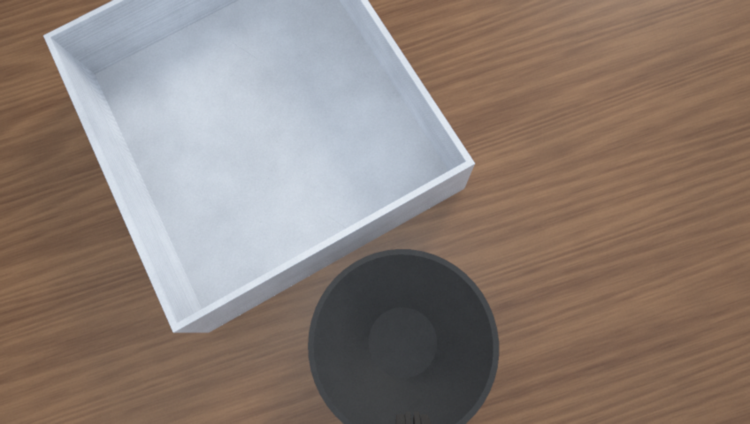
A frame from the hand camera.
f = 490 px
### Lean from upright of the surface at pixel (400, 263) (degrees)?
36

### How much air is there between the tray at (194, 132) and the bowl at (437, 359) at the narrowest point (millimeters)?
11

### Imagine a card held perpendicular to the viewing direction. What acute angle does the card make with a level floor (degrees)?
14

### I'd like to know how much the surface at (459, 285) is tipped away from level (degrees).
56

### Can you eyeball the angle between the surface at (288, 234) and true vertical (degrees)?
90

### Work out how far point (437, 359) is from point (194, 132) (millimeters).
181

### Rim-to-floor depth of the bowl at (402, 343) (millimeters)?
27

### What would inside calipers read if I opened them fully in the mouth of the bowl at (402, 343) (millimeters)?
80

